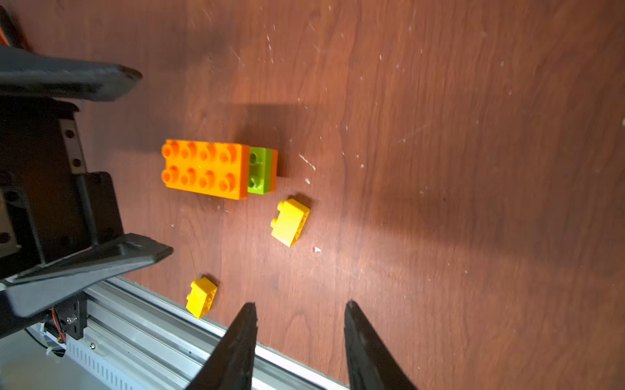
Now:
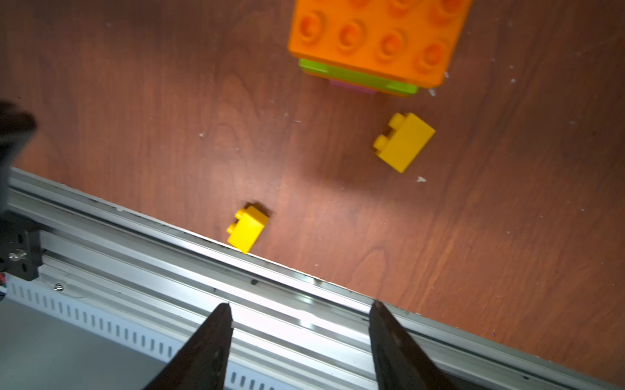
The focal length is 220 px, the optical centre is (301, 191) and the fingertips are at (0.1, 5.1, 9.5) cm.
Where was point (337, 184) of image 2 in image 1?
[258, 257]
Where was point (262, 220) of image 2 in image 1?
[206, 289]
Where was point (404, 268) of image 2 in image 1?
[324, 333]
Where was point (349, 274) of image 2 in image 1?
[282, 339]
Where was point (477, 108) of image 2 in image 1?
[343, 189]
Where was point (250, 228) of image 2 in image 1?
[199, 296]
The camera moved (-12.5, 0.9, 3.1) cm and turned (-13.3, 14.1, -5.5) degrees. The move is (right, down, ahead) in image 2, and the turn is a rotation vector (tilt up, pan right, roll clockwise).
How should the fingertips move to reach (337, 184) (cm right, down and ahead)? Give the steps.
In image 1: (258, 257)
Lens distortion: small
With the camera's turn undone = (258, 257) rotated by (13.3, -14.1, 5.5) degrees = (197, 200)
Parallax in x = 197 - 337 = -140 px
Pixels from centre = 197 - 301 = -104 px
Depth = (focal length * move right - pixels from centre * move ahead) / parallax = (220 * (-12.5) - (-104) * 3.1) / (-140) = (-2750 - (-322.4)) / (-140) = -2427.6 / (-140) = 17.3 cm
Right of the camera = (x - centre x) * depth / focal length = (337 - 301) * 17.3 / 220 = 2.8 cm
Down from the camera = (y - centre y) * depth / focal length = (184 - 191) * 17.3 / 220 = -0.6 cm
From the fingertips = (right, down, depth) - fingertips = (2.8, -0.6, 17.3) - (0.1, 5.1, 9.5) = (2.7, -5.7, 7.8) cm
Between the fingers? no
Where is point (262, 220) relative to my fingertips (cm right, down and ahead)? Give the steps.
In image 1: (206, 289)
Lens distortion: small
With the camera's turn undone = (206, 289) rotated by (13.3, -14.1, 5.5) degrees = (135, 230)
Parallax in x = 135 - 262 = -127 px
Pixels from centre = 135 - 301 = -166 px
Depth = (focal length * move right - pixels from centre * move ahead) / parallax = (220 * (-12.5) - (-166) * 3.1) / (-127) = (-2750 - (-514.6)) / (-127) = -2235.4 / (-127) = 17.6 cm
Right of the camera = (x - centre x) * depth / focal length = (262 - 301) * 17.6 / 220 = -3.1 cm
Down from the camera = (y - centre y) * depth / focal length = (220 - 191) * 17.6 / 220 = 2.3 cm
From the fingertips = (right, down, depth) - fingertips = (-3.1, 2.3, 17.6) - (0.1, 5.1, 9.5) = (-3.2, -2.8, 8.1) cm
Between the fingers? no
